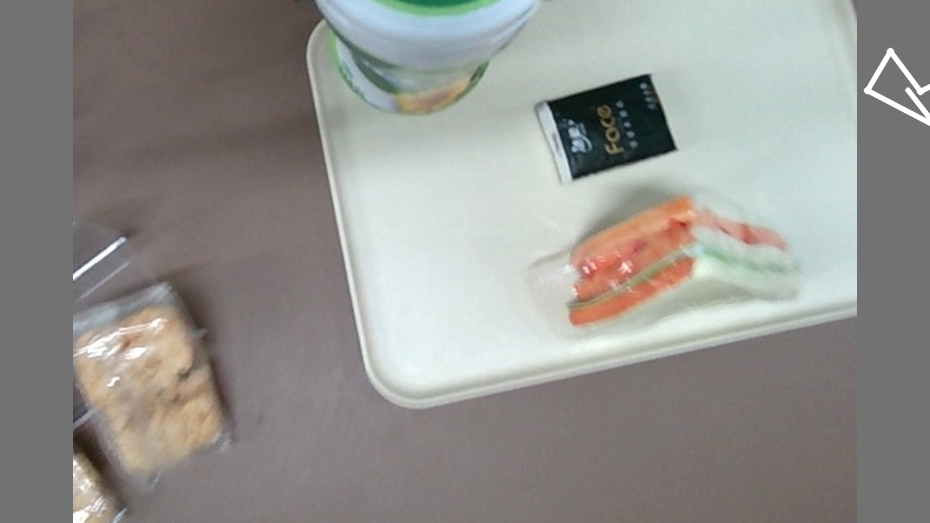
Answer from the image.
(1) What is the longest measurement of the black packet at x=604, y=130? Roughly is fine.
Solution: 3 inches
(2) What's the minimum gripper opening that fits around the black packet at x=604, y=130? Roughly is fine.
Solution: 2 inches
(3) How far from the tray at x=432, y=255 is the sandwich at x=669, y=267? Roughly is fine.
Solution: 6 inches
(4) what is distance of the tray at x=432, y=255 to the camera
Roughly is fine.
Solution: 16 inches
